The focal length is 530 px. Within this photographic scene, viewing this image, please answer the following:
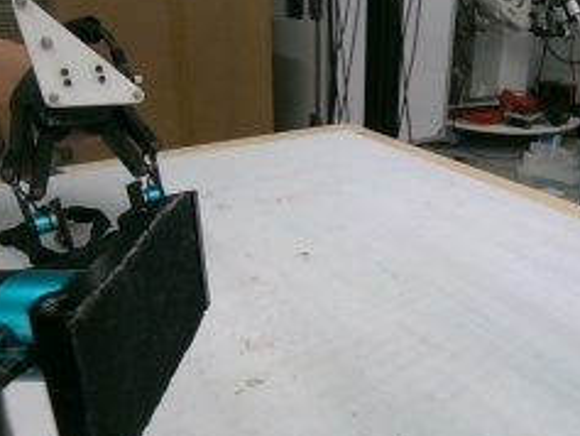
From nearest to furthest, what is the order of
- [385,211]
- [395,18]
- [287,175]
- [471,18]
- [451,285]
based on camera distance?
[451,285]
[385,211]
[287,175]
[395,18]
[471,18]

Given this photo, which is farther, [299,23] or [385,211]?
[299,23]

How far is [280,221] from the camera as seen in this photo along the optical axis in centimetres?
47.7

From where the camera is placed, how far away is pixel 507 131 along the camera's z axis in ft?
8.93

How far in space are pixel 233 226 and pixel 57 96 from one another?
170 mm

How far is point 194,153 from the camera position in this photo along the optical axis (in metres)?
0.71

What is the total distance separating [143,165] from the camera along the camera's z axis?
0.43 m

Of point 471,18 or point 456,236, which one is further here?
point 471,18

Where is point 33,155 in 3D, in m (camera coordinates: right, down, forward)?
(-0.182, -0.045, 0.408)

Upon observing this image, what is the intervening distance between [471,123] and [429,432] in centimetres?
280.8

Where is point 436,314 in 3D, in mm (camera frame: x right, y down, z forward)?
(95, 62, 335)

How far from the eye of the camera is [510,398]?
0.869 ft

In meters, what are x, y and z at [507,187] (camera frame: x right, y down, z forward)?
(0.234, -0.033, 0.546)

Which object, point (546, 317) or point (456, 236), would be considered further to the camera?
point (456, 236)

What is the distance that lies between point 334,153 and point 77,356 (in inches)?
24.12

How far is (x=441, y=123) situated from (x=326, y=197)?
91.84 inches

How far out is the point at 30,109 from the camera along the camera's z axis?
15.73 inches

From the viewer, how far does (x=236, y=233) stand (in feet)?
1.51

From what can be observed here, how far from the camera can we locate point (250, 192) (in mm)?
547

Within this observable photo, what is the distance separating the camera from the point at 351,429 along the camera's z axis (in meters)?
0.26

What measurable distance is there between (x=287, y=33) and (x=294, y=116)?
38.0 centimetres

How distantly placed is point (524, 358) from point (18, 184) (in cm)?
35.7

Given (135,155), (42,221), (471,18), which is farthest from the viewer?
(471,18)
